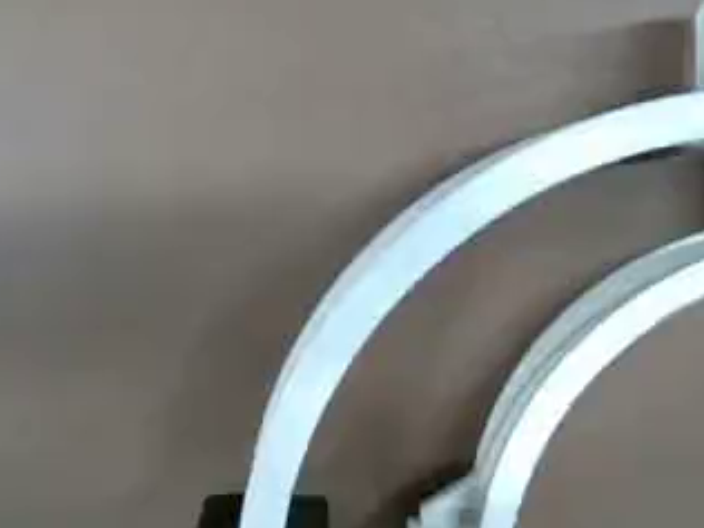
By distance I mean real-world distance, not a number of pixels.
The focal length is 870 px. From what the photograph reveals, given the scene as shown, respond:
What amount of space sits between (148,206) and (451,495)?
7.8cm

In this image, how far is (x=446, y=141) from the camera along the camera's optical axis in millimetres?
159

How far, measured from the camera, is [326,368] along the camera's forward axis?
13.3 centimetres

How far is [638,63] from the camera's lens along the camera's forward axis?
0.155m

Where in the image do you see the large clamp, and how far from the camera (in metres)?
(495, 194), 0.131 metres

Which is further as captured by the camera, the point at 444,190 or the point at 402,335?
the point at 402,335

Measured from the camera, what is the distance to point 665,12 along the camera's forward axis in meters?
0.154

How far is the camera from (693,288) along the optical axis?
0.477 feet

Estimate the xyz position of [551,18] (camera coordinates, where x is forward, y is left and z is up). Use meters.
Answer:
(0.155, -0.036, 0.044)

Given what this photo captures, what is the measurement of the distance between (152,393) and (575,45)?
0.338 feet

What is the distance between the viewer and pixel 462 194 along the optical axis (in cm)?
13.1

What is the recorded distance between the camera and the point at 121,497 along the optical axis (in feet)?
0.563

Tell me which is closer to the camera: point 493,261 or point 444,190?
point 444,190

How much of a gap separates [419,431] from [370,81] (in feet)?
0.218

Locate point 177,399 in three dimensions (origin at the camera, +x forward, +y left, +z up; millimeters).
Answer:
(168, 34, -26)

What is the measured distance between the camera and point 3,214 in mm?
164

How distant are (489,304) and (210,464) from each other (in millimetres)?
62

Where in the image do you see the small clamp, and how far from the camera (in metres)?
[607,339], 0.147 metres
